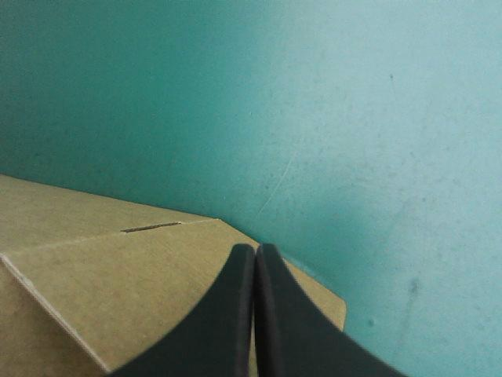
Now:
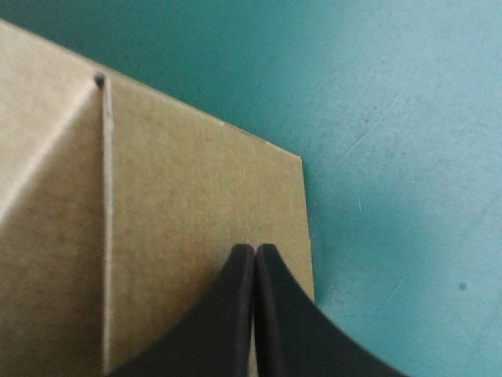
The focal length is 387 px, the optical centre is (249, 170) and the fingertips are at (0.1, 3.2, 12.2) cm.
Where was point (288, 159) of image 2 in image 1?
[207, 224]
